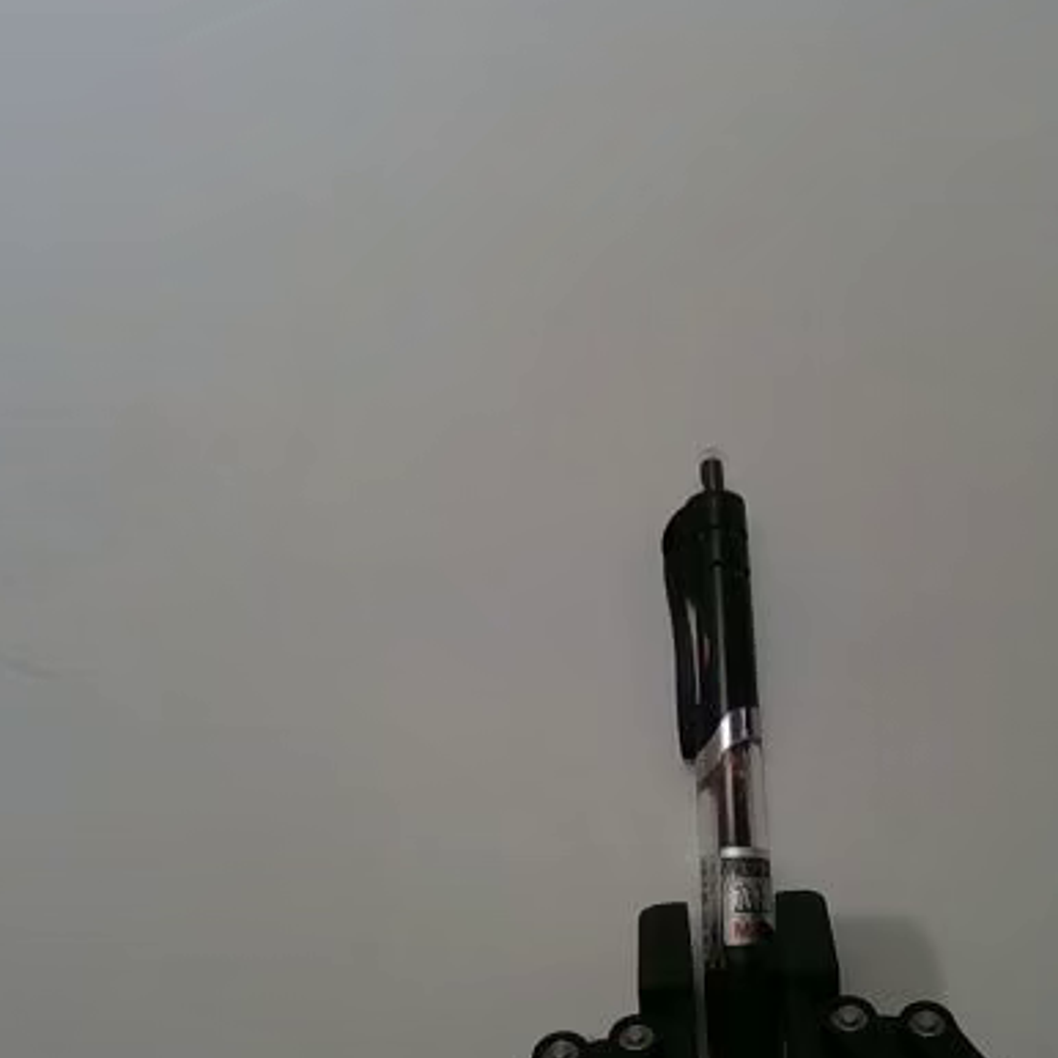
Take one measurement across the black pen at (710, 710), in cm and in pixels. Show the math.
Actual size ≈ 1.4 cm
Opposite edges: (679, 713), (758, 707)
Size in pixels = √((758 − 679)² + (713 − 707)²) = 79 px
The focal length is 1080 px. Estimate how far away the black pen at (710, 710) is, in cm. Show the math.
Depth = focal length × actual size / size in pixels = 1080 × 1.4 / 79 = 19.1 cm
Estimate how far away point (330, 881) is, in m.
0.190
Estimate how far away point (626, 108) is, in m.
0.245
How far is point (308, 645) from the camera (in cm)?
20.3
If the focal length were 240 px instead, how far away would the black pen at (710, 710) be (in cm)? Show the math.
Depth = focal length × actual size / size in pixels = 240 × 1.4 / 79 = 4.3 cm
